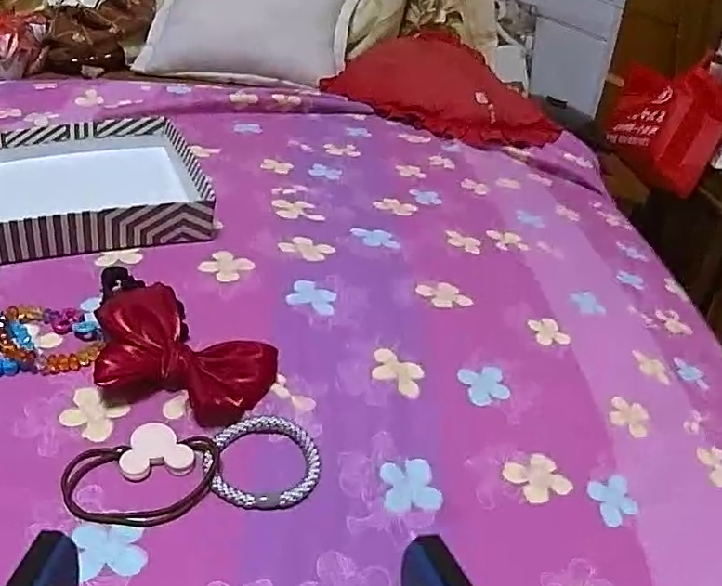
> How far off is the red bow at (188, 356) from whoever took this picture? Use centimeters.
29.9 cm, roughly.
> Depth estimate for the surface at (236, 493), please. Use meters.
The depth is 0.248 m.
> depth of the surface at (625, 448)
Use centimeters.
35.3 cm, roughly.
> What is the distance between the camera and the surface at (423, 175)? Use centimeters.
It's 67.5 cm away.
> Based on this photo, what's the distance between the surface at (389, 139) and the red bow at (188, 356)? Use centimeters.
approx 55.0 cm
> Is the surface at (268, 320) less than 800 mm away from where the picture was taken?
Yes
